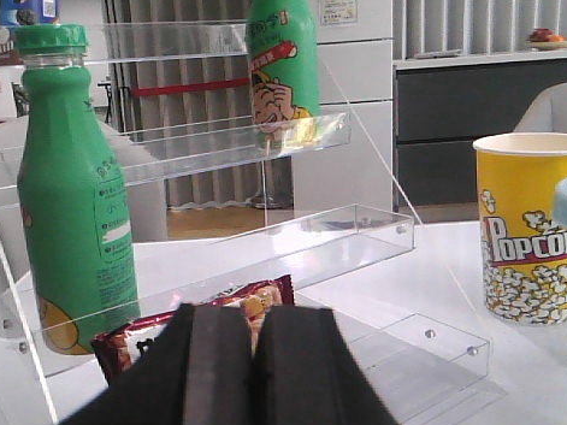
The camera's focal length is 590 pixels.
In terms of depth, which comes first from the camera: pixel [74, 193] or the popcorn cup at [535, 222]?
Pixel [74, 193].
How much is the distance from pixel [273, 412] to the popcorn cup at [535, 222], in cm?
54 cm.
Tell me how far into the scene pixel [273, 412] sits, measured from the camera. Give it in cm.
8 cm.
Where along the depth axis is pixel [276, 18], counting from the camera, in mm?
522 mm.
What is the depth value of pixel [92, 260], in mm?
364 mm.
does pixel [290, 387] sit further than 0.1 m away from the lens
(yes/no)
No.
